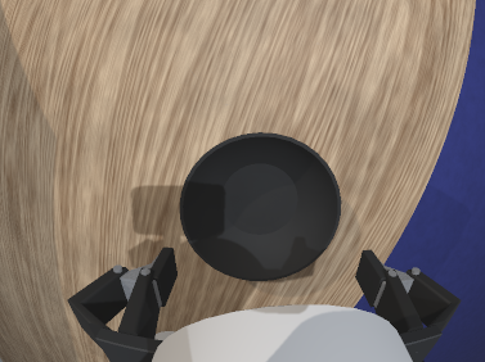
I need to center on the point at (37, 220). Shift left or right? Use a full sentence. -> In the photo, the point at (37, 220) is found to the left of the gripper.
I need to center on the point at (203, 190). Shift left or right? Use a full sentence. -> In the photo, the point at (203, 190) is found to the left of the gripper.
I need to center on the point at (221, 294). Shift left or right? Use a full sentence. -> In the photo, the point at (221, 294) is found to the left of the gripper.
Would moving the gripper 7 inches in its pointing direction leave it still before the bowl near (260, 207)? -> no
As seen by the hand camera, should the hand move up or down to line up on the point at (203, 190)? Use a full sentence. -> As shown by the wrist cam, the gripper reaches the point at (203, 190) in aim by moving up.
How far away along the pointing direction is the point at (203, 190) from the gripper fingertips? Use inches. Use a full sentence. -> To be level with the point at (203, 190), the gripper must still advance 4 inches.
